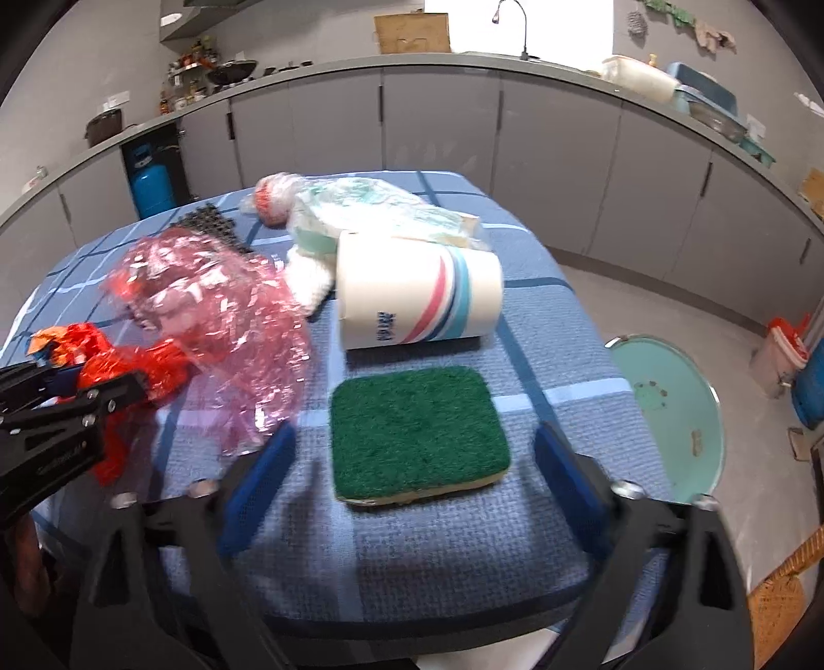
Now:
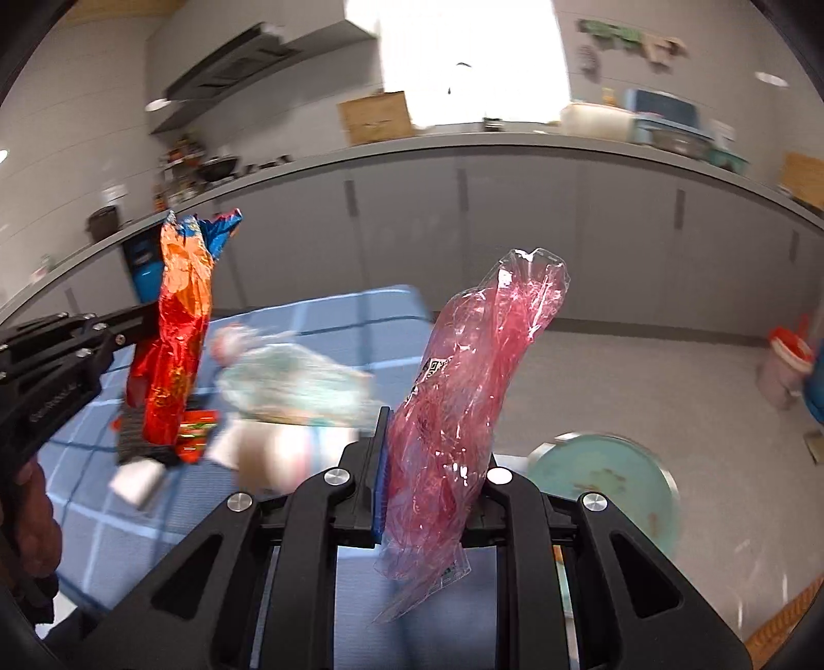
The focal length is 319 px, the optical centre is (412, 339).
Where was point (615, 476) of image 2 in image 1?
[658, 390]
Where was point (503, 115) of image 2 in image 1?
[542, 56]
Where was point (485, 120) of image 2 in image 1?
[525, 56]
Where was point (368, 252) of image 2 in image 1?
[391, 159]
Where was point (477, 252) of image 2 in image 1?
[504, 174]
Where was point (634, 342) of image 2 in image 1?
[642, 293]
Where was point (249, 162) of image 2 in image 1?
[269, 66]
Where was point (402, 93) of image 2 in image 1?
[445, 15]
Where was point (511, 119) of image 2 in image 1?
[550, 61]
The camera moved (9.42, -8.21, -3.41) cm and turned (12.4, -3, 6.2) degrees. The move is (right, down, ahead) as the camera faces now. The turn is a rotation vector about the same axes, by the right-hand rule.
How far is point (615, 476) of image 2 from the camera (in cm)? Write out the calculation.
In image 1: (658, 390)
Lens distortion: too large to triangulate
Estimated depth ≈ 33.7 cm
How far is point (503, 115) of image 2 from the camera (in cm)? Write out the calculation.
In image 1: (542, 56)
Lens distortion: too large to triangulate
Estimated depth ≈ 123.5 cm
